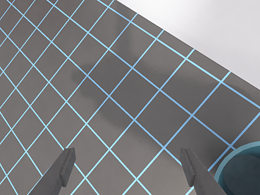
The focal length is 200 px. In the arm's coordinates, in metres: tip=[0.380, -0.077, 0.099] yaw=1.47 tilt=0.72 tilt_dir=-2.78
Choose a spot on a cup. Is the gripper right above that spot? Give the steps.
Cup: pixel (240, 171)
Going straight down, the gripper lands at: (166, 147)
Offset right in the picture ≈ 0.087 m
Offset up in the picture ≈ -0.025 m
Picture right, in the arm's axes = (cos(yaw), sin(yaw)) = (cos(1.47), sin(1.47)) = (0.101, 0.995)
Picture up, in the arm's axes = (-sin(yaw), cos(yaw)) = (-0.995, 0.101)
Move = offset right × picture right + offset up × picture up = 0.087 × (0.101, 0.995) + (-0.025) × (-0.995, 0.101) = (0.034, 0.084) m
Goal = tip + move = (0.380, -0.077) + (0.034, 0.084) = (0.414, 0.007) m
Distance to move = √(0.034² + 0.084²) = 0.091 m
Lined up (within 0.02 m)? 0.091 ≥ 0.02, so no
